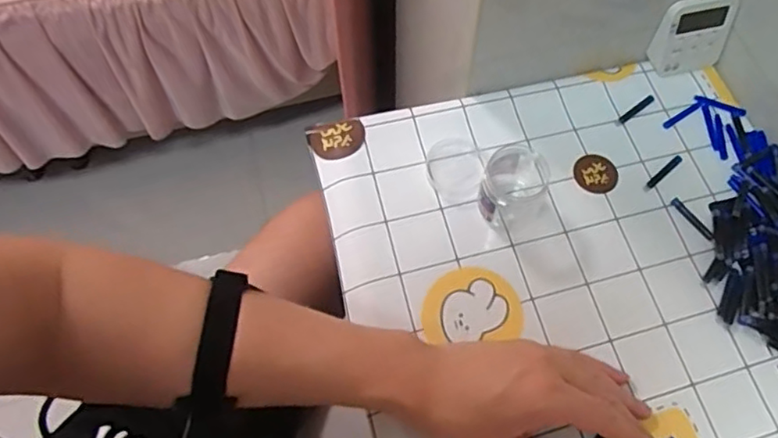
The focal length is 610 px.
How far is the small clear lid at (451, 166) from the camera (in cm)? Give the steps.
Edges: (455, 137), (455, 204)
True size ≈ 5.9 cm
Apparent size = 204 - 137 = 67 px
Depth = focal length * true size / apparent size = 610 * 5.9 / 67 = 53.7 cm
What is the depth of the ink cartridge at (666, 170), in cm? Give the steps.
Edges: (646, 188), (681, 156)
True size ≈ 4.4 cm
Apparent size = sqrt((681 - 646)^2 + (188 - 156)^2) = 47 px
Depth = focal length * true size / apparent size = 610 * 4.4 / 47 = 57.1 cm
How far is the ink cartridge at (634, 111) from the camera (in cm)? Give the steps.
Edges: (618, 123), (654, 96)
True size ≈ 4.3 cm
Apparent size = sqrt((654 - 618)^2 + (123 - 96)^2) = 45 px
Depth = focal length * true size / apparent size = 610 * 4.3 / 45 = 58.3 cm
